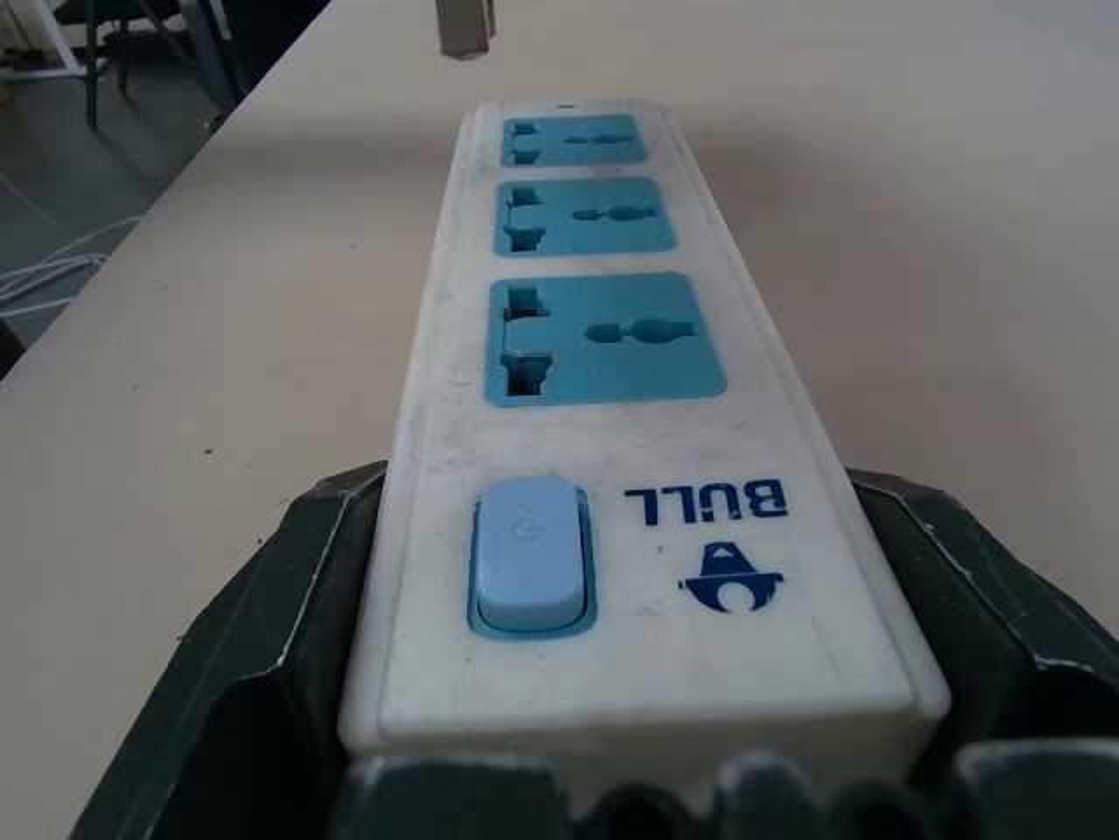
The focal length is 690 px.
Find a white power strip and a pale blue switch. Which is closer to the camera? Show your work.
White power strip: pixel (632, 375), depth: about 9.1 cm
Pale blue switch: pixel (530, 578), depth: about 6.6 cm
Comparison: 6.6 < 9.1
Answer: pale blue switch
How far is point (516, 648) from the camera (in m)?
0.064
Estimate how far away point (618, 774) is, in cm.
6.2
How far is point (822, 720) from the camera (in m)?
0.060
